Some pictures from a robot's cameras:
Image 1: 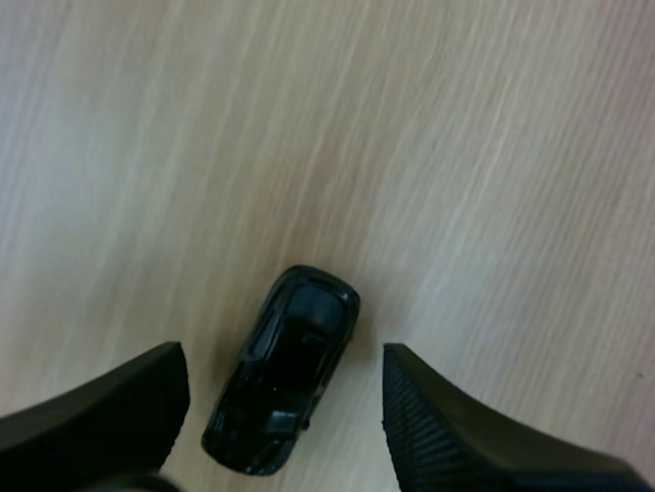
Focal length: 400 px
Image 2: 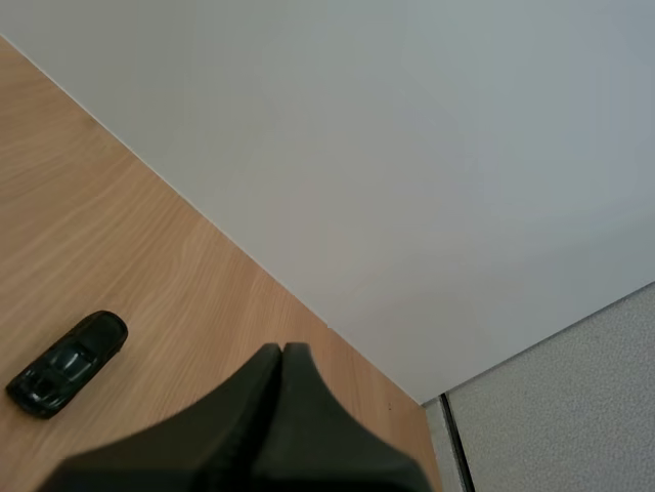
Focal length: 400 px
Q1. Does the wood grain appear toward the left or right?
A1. Left.

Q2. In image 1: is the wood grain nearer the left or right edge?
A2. Right.

